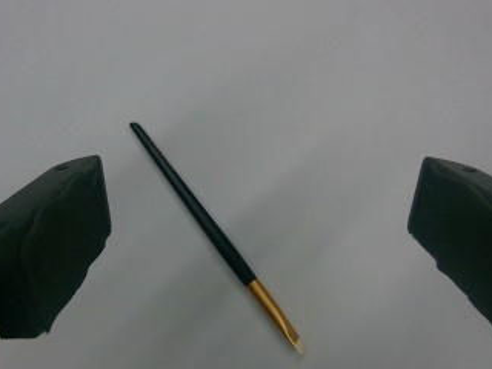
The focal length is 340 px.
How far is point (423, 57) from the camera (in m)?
0.21
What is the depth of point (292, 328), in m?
0.17
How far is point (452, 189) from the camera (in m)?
0.08
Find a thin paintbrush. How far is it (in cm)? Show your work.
Location: (214, 234)
Edge pixels: (131, 123), (302, 351)
Size in pixels = sqrt((302 - 131)^2 + (351 - 123)^2) = 285 px
Real size: about 15.1 cm
Depth = focal length * real size / size in pixels = 340 * 15.1 / 285 = 18.0 cm
